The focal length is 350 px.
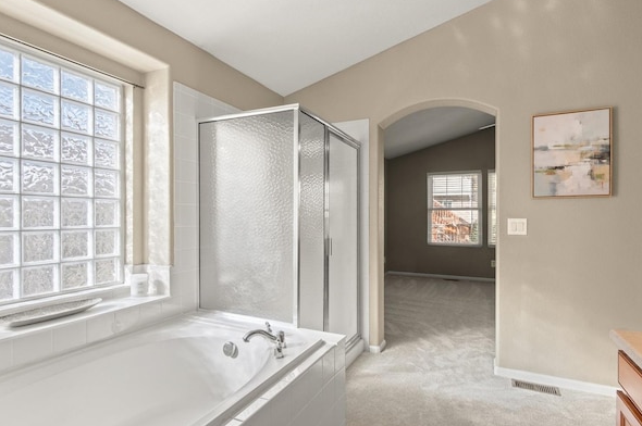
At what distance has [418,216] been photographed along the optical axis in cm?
711

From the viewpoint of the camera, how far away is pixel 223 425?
118 centimetres

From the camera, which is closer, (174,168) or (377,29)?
(174,168)

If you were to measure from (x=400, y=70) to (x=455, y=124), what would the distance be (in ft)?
9.85

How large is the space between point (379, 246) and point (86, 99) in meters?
2.39

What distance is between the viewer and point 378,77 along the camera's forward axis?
3.09 metres

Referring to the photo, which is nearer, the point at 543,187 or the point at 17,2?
the point at 17,2

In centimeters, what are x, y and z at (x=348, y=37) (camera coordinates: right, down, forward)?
(21, -135, 273)

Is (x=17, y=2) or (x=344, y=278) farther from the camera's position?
(x=344, y=278)

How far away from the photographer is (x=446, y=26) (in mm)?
2854

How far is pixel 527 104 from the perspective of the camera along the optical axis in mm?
2623

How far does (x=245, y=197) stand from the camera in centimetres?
229

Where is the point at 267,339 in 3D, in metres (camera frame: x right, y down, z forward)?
(-0.29, 0.67, 1.86)

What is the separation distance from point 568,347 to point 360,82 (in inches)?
102

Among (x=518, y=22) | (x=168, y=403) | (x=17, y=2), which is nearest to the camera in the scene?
(x=17, y=2)

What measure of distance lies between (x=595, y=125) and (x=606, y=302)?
3.94 feet

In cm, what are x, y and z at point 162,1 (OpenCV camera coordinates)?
(-89, -119, 197)

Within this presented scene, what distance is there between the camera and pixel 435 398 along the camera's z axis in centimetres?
235

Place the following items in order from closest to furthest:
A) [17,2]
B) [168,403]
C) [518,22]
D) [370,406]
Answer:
[17,2]
[168,403]
[370,406]
[518,22]

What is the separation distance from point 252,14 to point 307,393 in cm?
220

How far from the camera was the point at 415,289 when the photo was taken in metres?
5.74

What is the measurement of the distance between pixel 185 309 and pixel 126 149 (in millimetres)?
1126

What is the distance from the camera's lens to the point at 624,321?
2398 millimetres
